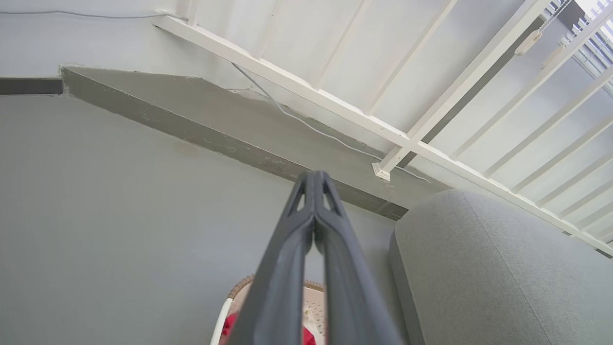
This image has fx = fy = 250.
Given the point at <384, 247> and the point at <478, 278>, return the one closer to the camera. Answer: the point at <478, 278>
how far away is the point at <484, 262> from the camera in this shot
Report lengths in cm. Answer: 46.6 centimetres
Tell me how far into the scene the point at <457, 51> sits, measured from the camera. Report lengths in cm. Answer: 83.6 centimetres
